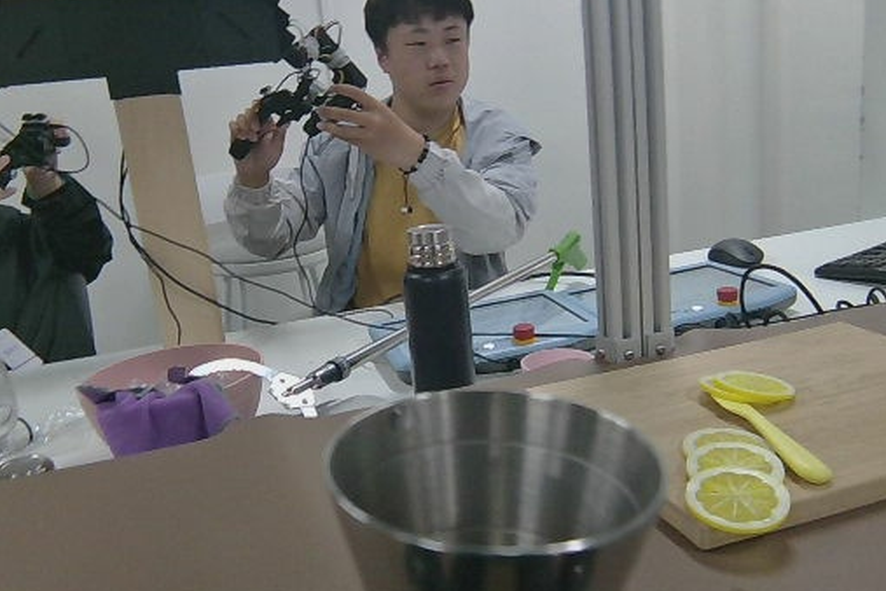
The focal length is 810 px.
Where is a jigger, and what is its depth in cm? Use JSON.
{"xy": [484, 551], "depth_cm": 14.4}
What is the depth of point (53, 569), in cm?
51.1
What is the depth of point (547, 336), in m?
1.077
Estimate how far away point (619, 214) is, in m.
0.713
